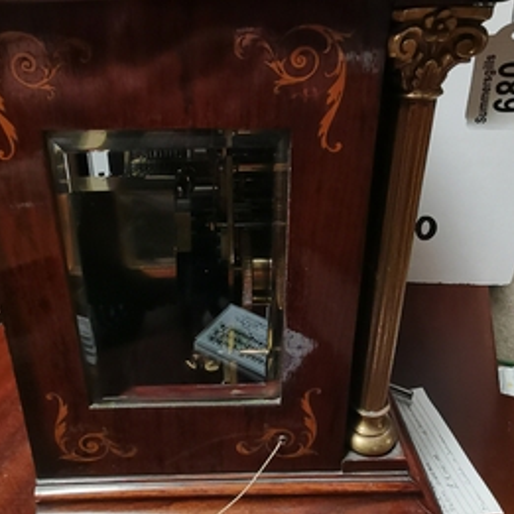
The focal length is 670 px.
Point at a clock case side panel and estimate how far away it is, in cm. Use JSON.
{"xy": [117, 91], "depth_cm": 28.5}
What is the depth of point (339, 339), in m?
0.34
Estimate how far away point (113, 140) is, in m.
0.30
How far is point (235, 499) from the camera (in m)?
0.37
